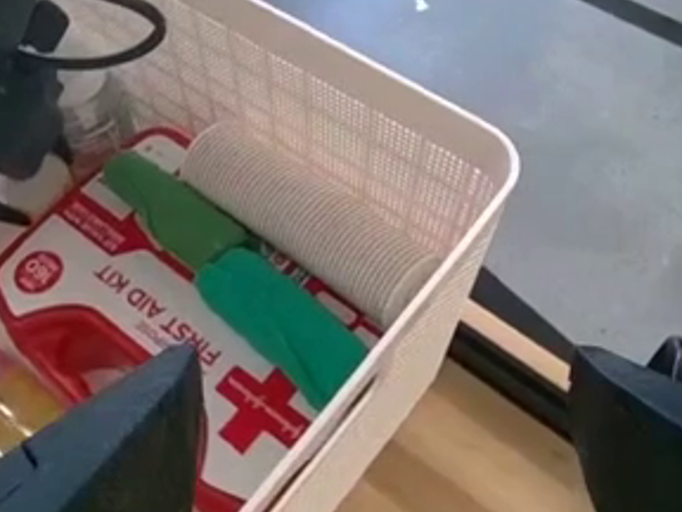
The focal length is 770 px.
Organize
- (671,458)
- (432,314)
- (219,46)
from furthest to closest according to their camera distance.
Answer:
1. (219,46)
2. (432,314)
3. (671,458)

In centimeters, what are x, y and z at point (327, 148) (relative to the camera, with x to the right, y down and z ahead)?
(-0.7, -5.9, 41.9)

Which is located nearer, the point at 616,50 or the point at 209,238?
the point at 209,238

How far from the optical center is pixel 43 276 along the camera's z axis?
1.534ft

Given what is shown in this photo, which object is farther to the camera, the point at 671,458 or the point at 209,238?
the point at 209,238

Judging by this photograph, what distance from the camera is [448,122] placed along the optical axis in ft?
1.145

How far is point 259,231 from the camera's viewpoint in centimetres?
44.7

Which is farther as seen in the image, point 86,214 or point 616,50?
point 616,50

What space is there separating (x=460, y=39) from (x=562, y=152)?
40.3 cm

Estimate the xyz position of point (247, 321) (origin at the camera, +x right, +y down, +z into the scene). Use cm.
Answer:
(-5.2, 3.6, 42.5)

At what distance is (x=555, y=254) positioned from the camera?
1.531 m

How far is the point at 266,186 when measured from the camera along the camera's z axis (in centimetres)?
44.6

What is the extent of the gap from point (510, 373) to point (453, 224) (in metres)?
0.134

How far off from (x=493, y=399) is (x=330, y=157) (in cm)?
18.7

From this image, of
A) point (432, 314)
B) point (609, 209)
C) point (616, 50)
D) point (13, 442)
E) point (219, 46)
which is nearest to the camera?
point (432, 314)

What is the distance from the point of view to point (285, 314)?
418mm

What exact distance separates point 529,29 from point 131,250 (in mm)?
1586

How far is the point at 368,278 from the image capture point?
0.416 meters

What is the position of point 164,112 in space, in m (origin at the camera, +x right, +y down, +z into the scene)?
(-0.119, -0.097, 0.515)

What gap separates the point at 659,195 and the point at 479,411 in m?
1.258

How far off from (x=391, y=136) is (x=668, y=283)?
1.260 meters

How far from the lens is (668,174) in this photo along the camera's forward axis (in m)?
1.609

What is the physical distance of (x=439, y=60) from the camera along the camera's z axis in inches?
71.50
